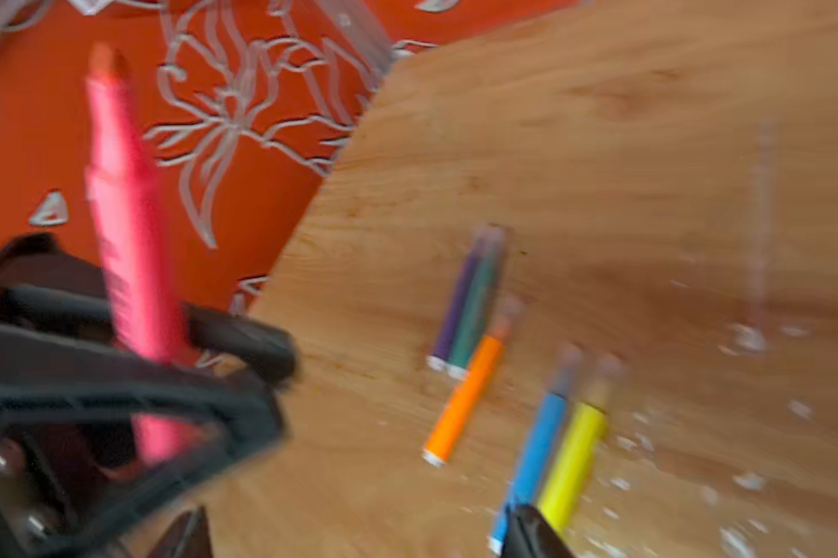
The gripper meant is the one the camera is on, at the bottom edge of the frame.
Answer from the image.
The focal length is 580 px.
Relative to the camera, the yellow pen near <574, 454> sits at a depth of 13.8 inches.
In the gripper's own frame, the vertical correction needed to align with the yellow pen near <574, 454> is 7.7 inches down.
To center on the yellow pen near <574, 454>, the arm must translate right.
